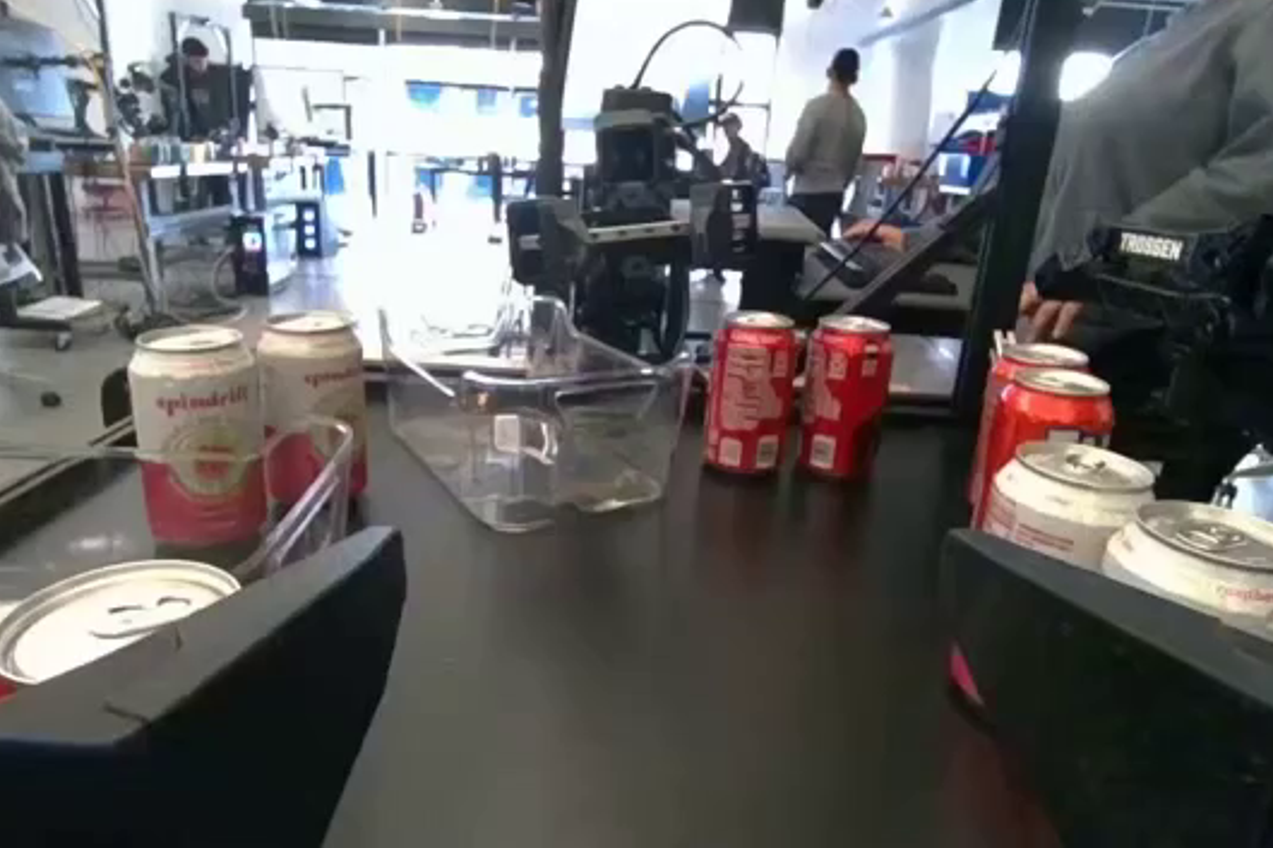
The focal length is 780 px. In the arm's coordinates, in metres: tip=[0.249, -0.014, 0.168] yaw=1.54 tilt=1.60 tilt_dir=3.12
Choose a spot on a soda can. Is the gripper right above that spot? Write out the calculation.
Soda can: pixel (1202, 556)
Going straight down, the gripper lands: below the picture
Gap right in the picture ≈ 0.184 m
Gap up in the picture ≈ 0.131 m
Picture right, in the arm's axes = (cos(yaw), sin(yaw)) = (cos(1.54), sin(1.54)) = (0.031, 1.000)
Picture up, in the arm's axes = (-sin(yaw), cos(yaw)) = (-1.000, 0.031)
Move = gap right × picture right + gap up × picture up = 0.184 × (0.031, 1.000) + 0.131 × (-1.000, 0.031) = (-0.125, 0.188) m
Target = tip + move = (0.249, -0.014) + (-0.125, 0.188) = (0.124, 0.174) m
Distance to move = √((-0.125)² + 0.188²) = 0.226 m
Lined up (within 0.02 m)? 0.226 ≥ 0.02, so no
